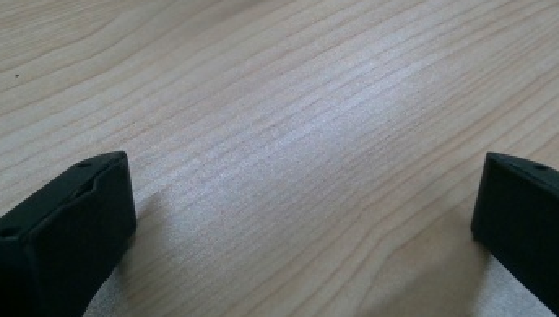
**Question:** If I'm looking through this camera, how far away is the table located at x=288, y=96? Give it in mm. No need to be exact.
**Answer:** Maybe 115 millimetres.

**Question:** Quick check: how far is the spot at pixel x=431, y=234 from the table located at x=288, y=96? Give it in mm. No need to be exact.
**Answer:** approx 59 millimetres

**Question:** Is the spot at pixel x=65, y=226 nearer the camera than the spot at pixel x=426, y=161, or is it the reverse?
**Answer:** The spot at pixel x=65, y=226, by the look of it.

**Question:** Estimate the distance between the camera and the spot at pixel x=221, y=298. Give it in mm. No need to be exact.
**Answer:** Its depth is about 90 millimetres.

**Question:** Could you estimate how far the spot at pixel x=171, y=316 is from the camera? Give it in mm. No need to be exact.
**Answer:** It's roughly 88 millimetres from the lens.

**Question:** Distance of the spot at pixel x=431, y=234 from the lens? Give it in mm. No need to be exact.
**Answer:** Roughly 99 millimetres from the viewpoint.

**Question:** depth from camera for the spot at pixel x=203, y=189
Give it in mm. No need to be exact.
**Answer:** Depth: 102 millimetres.

